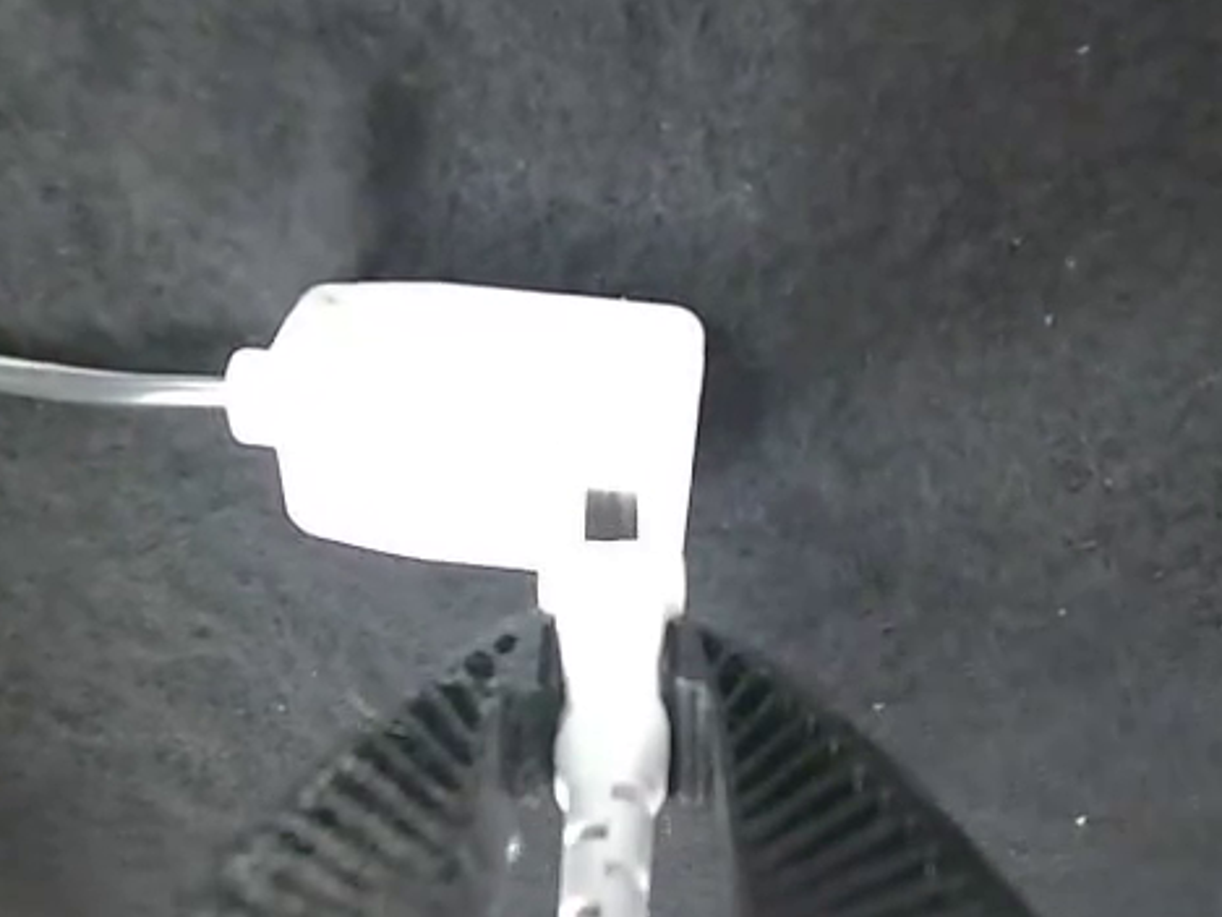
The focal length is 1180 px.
> Please tell me how long the white plastic socket block at (445, 419) is. Tell me briefly.
Estimated 0.056 m.
> How much jaw opening does the white plastic socket block at (445, 419) require? Tell me briefly.
Close to 0.035 m.
> So how far away from us is the white plastic socket block at (445, 419) in this picture? Answer in a sentence.
It's 0.140 m away.
